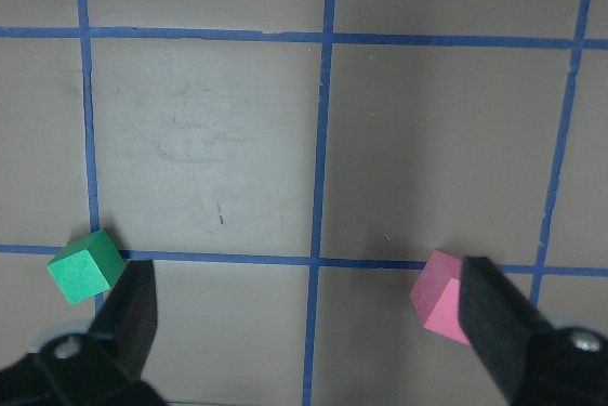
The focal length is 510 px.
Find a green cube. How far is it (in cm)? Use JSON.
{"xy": [87, 267], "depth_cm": 50.7}
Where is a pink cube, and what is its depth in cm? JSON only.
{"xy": [436, 289], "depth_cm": 49.7}
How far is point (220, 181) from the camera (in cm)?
53.1
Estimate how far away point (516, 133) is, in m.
0.505
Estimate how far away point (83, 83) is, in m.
0.513
